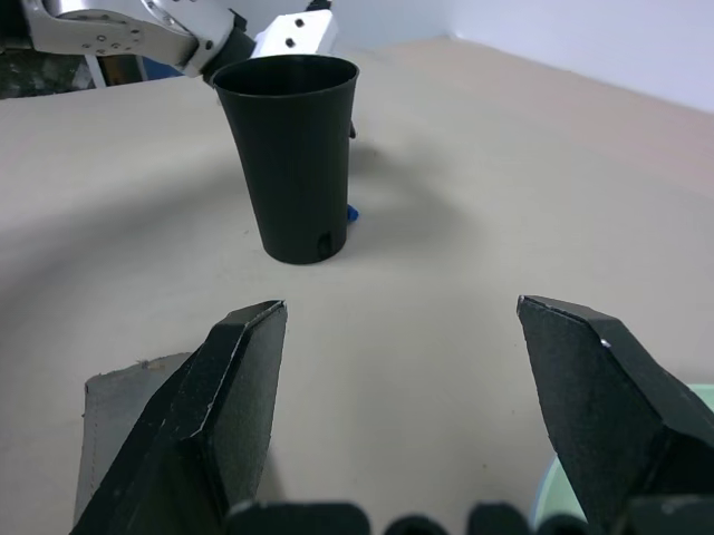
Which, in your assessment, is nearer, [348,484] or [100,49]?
[348,484]

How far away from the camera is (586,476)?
0.073 metres

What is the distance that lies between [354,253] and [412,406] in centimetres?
12.8

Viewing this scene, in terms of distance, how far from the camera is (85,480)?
160mm

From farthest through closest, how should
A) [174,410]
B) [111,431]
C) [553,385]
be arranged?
[111,431] → [553,385] → [174,410]

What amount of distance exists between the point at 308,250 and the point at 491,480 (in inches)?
6.92

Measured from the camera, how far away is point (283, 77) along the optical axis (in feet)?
0.946

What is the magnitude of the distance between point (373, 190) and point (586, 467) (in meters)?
0.323

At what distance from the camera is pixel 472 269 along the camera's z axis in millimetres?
297

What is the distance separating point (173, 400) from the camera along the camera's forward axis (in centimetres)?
6.5

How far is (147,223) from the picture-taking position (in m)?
0.348

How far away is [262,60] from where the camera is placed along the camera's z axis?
280 mm

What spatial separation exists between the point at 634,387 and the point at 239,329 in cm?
6.3

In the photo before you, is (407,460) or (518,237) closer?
(407,460)

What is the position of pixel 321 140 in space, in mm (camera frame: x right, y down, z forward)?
(-17, -73, 249)

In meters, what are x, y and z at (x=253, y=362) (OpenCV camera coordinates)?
(-0.017, 0.017, 0.078)

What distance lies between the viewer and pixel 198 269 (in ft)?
0.995

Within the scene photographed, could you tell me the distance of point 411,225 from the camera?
1.104ft

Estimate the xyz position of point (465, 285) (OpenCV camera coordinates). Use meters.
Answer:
(0.073, 0.011, 0.283)

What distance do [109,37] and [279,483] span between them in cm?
29.2

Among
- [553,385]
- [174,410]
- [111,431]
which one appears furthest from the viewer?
[111,431]

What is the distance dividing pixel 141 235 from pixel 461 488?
285 mm

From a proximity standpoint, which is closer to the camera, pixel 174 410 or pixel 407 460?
pixel 174 410
